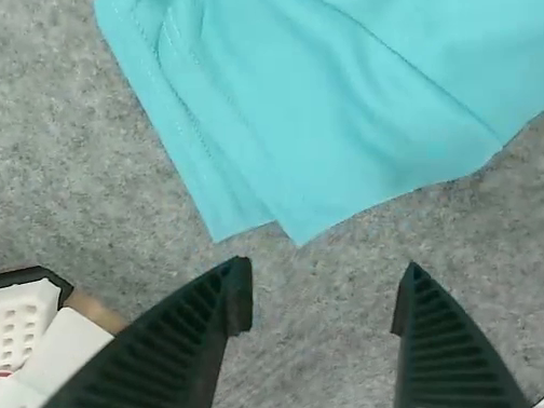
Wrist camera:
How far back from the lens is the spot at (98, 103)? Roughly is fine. 8 inches
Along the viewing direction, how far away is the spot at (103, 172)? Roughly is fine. 9 inches
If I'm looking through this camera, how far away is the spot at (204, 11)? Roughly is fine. 7 inches
